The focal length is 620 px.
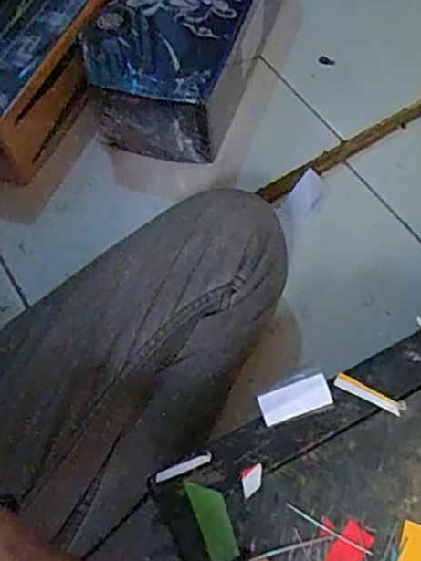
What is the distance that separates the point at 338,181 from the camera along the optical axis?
71.7cm

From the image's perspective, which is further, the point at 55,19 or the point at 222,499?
the point at 55,19

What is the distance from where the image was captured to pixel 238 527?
36.8 cm

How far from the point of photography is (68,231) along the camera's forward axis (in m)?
0.690

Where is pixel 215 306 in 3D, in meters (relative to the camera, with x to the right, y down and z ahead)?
(0.005, 0.022, 0.526)

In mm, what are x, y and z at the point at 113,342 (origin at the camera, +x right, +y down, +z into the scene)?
(-78, 50, 507)

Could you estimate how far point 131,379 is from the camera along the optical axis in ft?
1.653

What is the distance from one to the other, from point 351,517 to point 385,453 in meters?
0.045

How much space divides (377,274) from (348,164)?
0.473ft

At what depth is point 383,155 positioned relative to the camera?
73.2cm

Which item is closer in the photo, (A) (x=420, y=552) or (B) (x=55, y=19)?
(A) (x=420, y=552)

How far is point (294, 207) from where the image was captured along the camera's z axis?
2.295 feet

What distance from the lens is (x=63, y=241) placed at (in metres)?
0.686

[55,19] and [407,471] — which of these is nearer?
[407,471]

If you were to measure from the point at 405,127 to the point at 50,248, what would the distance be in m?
0.445

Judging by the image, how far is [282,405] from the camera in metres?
0.395

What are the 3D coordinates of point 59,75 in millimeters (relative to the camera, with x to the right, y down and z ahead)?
(-159, -217, 662)

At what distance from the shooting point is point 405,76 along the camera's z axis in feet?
3.752

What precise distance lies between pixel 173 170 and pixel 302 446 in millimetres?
418

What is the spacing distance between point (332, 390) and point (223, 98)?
17.13 inches

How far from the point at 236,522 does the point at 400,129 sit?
54.3 cm
